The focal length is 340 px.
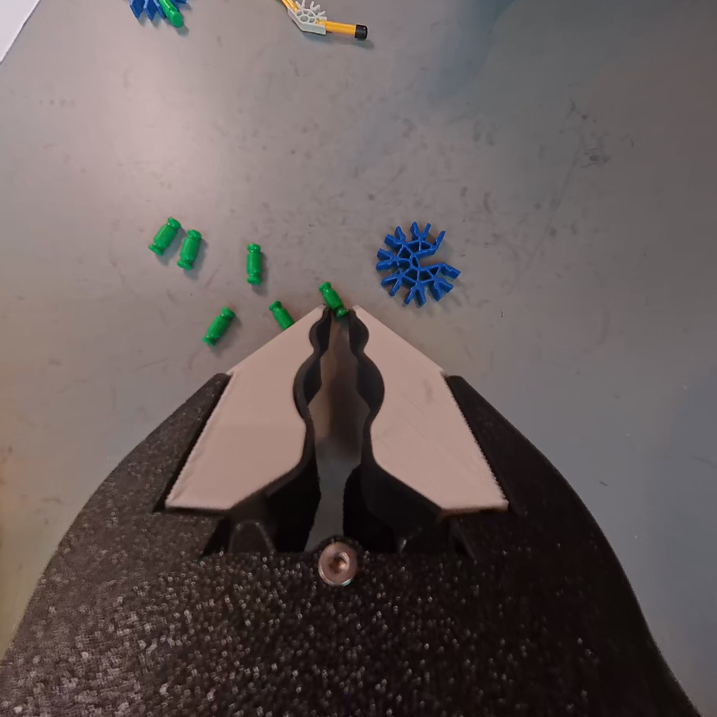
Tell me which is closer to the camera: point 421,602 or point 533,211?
point 421,602

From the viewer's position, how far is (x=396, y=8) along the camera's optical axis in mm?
178

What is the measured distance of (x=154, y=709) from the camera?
4.0cm

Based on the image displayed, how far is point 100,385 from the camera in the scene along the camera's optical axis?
0.468 ft

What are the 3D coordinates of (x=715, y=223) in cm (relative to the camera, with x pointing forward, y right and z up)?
(17.2, 17.3, 6.6)

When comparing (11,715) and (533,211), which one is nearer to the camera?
(11,715)

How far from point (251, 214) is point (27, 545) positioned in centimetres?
16.5

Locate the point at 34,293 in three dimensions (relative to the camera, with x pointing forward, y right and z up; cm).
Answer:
(14.6, -14.5, 2.9)

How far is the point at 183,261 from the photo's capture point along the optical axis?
14.7 cm

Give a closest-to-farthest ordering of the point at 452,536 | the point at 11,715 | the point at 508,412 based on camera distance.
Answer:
the point at 11,715
the point at 452,536
the point at 508,412

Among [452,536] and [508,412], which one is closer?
[452,536]

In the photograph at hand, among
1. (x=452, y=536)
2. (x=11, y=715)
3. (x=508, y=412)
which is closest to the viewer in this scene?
(x=11, y=715)

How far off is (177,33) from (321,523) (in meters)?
0.250

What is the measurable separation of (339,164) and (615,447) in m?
0.179

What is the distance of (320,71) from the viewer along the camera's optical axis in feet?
0.559

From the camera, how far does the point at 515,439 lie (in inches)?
3.16

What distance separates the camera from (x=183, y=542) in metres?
0.058

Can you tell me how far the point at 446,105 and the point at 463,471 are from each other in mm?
184

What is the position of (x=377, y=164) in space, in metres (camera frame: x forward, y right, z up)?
(0.165, 0.009, 0.096)

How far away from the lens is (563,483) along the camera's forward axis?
7.1cm

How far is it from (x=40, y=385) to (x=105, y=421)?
0.033 metres

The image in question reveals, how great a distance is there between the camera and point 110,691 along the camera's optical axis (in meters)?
0.040

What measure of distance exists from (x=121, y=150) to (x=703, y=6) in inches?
12.58
